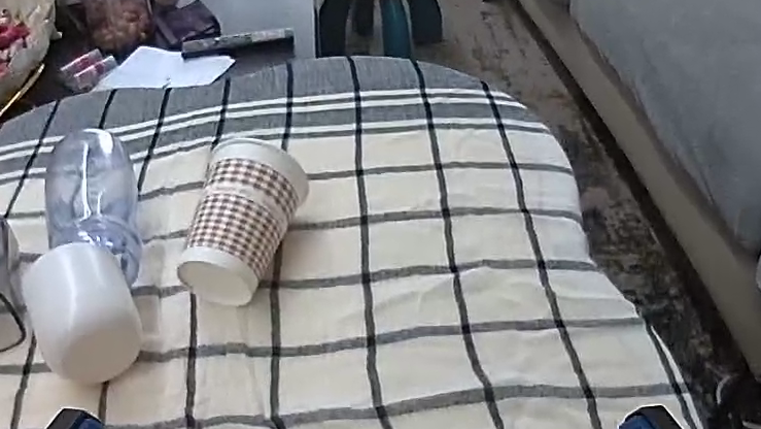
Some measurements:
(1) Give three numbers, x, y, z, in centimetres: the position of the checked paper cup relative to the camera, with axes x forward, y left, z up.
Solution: (39.5, 7.0, 2.3)
